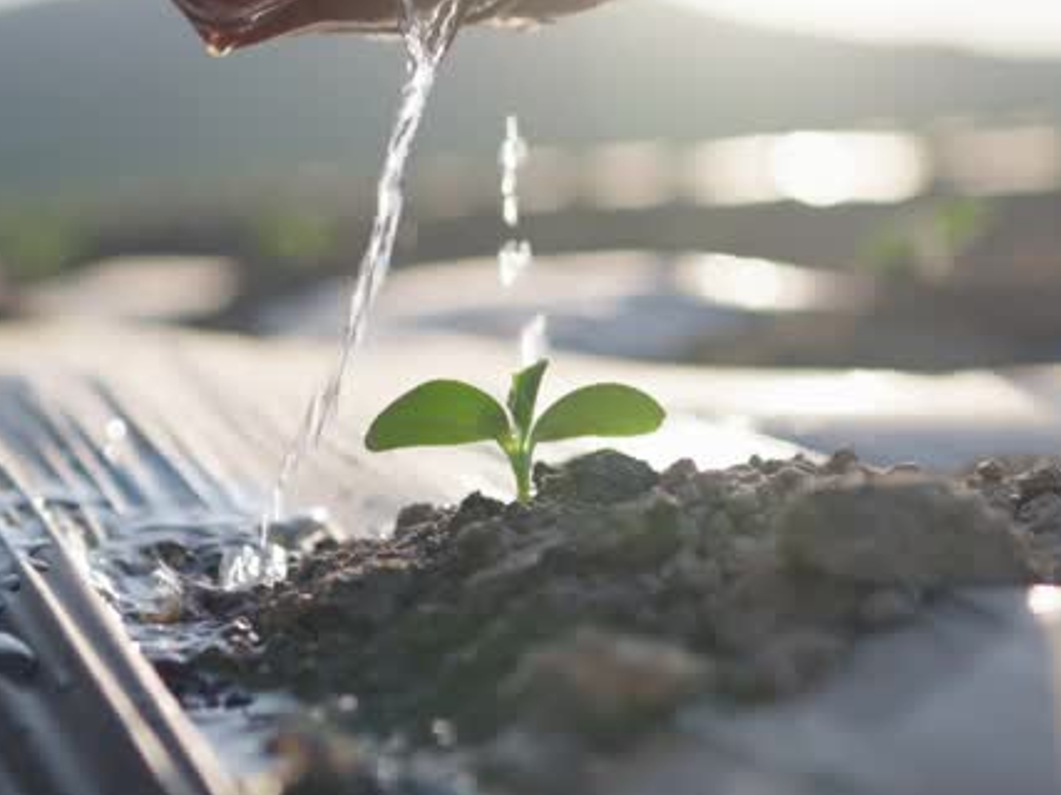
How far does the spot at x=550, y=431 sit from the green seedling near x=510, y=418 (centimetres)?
Roughly 1.7 centimetres.
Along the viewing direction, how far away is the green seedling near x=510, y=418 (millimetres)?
Roughly 456 millimetres.
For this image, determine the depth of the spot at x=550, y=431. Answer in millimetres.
Roughly 442 millimetres.
